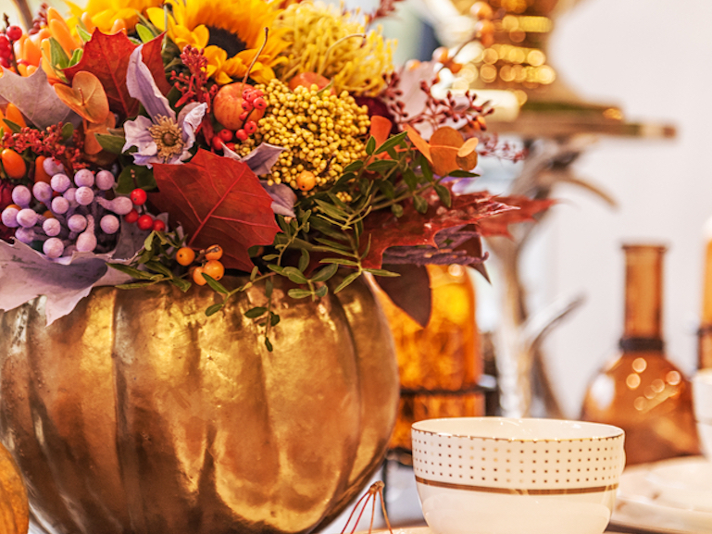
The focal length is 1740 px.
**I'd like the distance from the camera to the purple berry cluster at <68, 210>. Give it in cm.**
That's 80.6 cm.

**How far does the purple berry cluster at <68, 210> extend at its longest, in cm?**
Around 6.5 cm long.

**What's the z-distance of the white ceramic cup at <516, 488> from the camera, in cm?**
I'd say 75.7 cm.

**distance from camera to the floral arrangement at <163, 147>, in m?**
Maybe 0.802 m.

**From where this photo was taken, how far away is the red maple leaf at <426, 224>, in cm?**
Maybe 85.4 cm.

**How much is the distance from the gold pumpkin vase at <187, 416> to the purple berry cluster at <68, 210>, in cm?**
My estimate is 11.1 cm.

